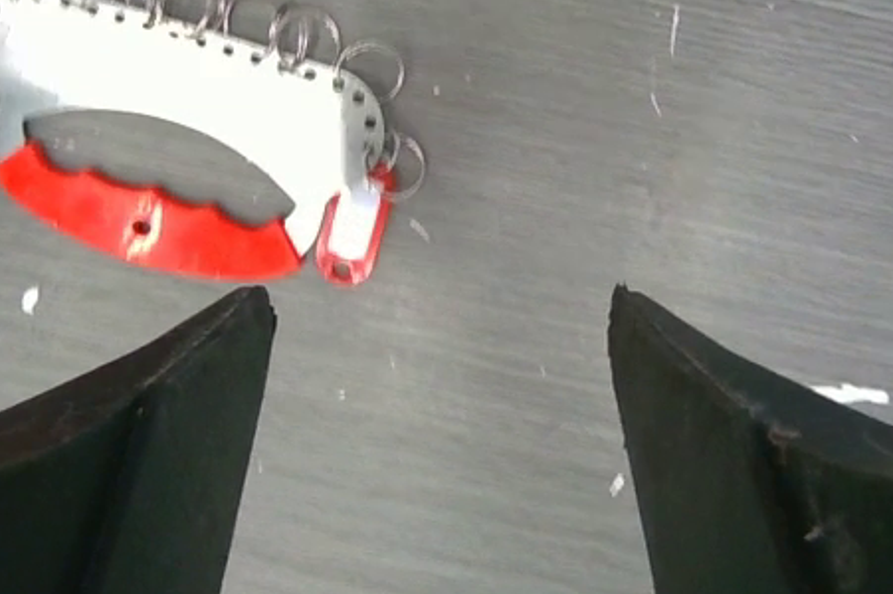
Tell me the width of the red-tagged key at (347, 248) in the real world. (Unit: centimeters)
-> 2.1 centimeters.
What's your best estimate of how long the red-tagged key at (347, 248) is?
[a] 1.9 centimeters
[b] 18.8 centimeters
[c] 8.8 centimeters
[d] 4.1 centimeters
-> d
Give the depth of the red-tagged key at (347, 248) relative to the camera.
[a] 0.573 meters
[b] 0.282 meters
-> b
